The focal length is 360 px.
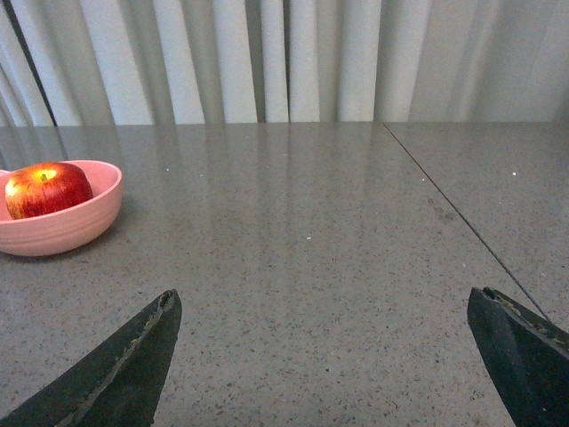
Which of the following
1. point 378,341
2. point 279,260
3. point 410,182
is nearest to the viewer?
point 378,341

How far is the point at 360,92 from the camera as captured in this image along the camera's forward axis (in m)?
0.694

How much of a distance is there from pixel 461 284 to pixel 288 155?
33.8 cm

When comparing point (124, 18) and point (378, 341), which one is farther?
point (124, 18)

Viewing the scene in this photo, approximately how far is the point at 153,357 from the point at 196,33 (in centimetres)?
70.7

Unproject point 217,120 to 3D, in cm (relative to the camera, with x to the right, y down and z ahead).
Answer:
(-14.4, -20.7, 75.2)

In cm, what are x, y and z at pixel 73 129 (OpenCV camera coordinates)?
(-42.1, -17.6, 69.8)

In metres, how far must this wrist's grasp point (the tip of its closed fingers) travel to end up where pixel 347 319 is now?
0.170

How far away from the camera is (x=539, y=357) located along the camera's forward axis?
75 millimetres

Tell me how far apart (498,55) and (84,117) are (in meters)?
0.851

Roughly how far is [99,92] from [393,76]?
23.27 inches

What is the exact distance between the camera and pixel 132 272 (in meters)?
0.306

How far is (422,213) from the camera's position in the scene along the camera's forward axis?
0.391 m

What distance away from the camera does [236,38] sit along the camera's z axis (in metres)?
0.647

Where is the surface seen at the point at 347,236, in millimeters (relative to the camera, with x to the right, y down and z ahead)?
(62, 18, 354)

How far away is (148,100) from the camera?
71.3cm

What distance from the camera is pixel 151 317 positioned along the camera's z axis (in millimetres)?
84

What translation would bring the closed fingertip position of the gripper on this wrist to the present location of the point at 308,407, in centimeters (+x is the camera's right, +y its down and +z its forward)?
(0.5, 8.6, 10.1)

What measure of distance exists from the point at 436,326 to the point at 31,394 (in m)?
0.264

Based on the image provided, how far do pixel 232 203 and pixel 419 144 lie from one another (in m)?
0.356

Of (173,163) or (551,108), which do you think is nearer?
(173,163)

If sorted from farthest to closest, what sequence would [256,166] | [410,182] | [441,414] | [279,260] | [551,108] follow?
[551,108]
[256,166]
[410,182]
[279,260]
[441,414]

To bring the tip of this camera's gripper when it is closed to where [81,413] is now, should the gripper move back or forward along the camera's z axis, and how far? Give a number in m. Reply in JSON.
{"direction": "back", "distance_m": 0.041}

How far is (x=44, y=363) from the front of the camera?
0.745ft

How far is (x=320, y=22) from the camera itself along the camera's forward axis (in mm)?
643

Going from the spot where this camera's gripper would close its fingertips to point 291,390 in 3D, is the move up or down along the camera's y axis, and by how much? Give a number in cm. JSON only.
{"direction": "down", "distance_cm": 8.1}

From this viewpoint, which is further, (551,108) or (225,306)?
(551,108)
